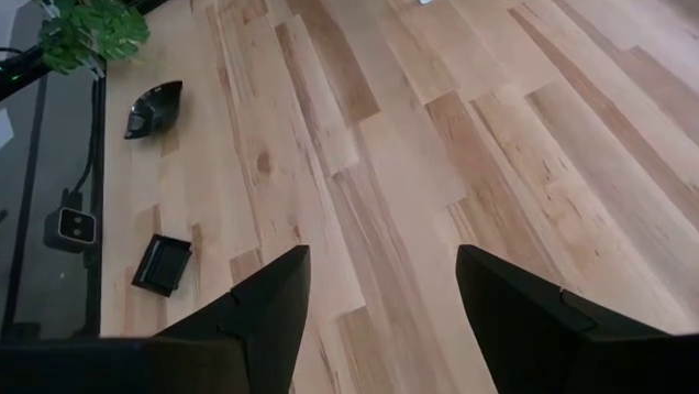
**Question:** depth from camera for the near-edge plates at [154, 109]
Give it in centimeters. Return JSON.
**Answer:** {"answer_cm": 51}

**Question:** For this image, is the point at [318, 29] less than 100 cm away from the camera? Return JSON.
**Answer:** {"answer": true}

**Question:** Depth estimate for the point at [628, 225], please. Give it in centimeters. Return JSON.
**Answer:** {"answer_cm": 28}

